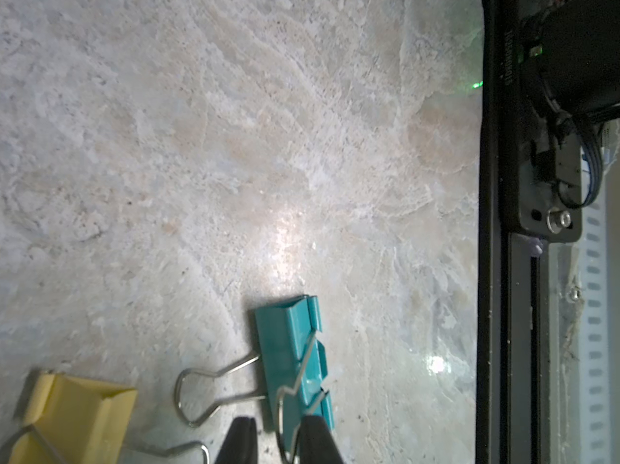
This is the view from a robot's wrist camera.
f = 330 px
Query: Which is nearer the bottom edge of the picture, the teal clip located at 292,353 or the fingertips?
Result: the fingertips
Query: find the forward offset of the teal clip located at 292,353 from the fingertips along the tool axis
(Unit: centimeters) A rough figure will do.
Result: 3
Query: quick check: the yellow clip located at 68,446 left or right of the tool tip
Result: left
